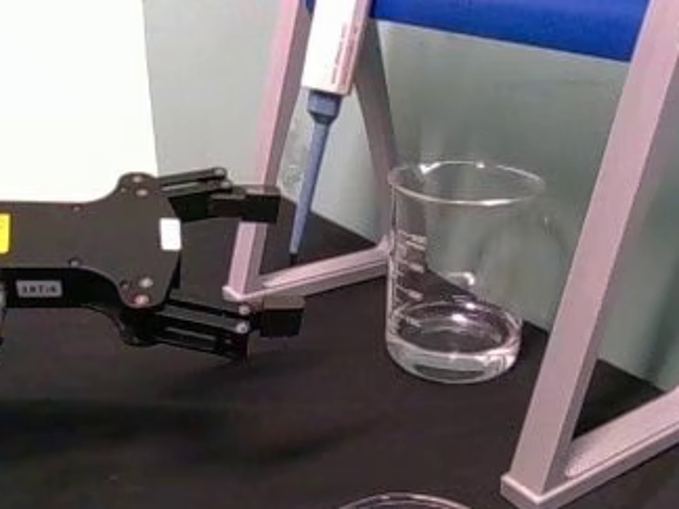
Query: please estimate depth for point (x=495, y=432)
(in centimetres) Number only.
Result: 44.6
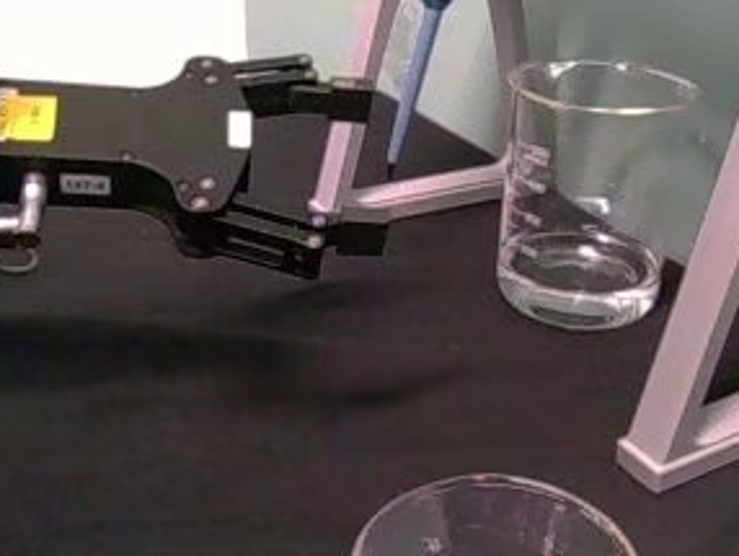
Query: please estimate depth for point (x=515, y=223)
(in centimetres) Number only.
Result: 50.9
